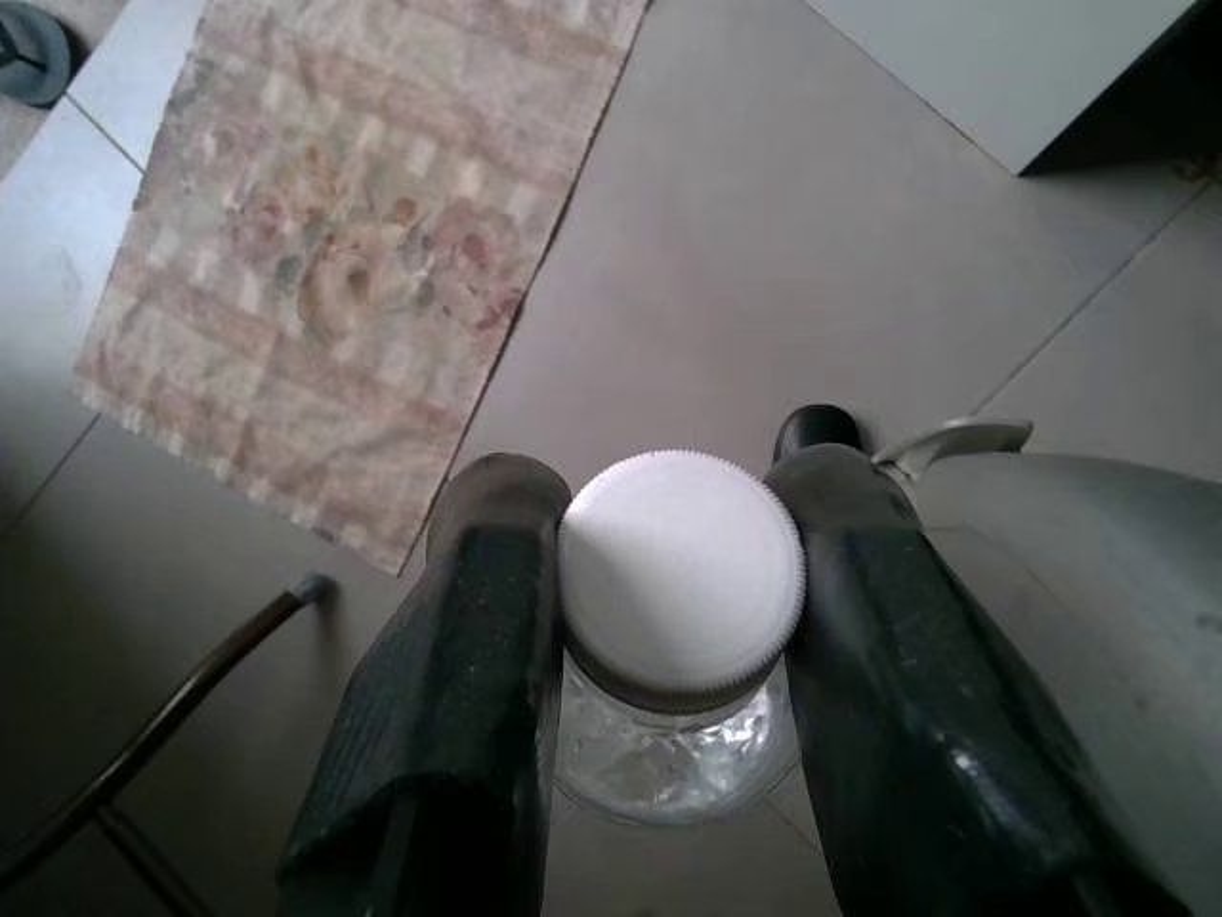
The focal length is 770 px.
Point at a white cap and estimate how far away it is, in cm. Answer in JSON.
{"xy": [680, 553], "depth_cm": 7.9}
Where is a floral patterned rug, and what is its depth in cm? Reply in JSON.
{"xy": [363, 172], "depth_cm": 69.0}
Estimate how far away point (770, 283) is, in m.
0.628
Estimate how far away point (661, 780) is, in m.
0.105
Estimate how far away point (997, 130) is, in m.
0.558
